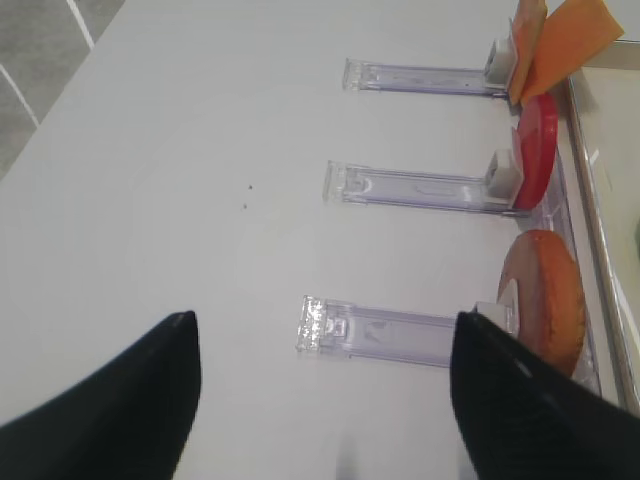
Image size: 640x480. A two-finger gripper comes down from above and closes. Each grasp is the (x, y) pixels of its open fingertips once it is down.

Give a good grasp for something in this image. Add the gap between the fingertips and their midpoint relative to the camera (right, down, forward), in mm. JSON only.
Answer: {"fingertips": [[508, 147], [560, 150]], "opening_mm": 35, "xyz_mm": [152, -49, 351]}

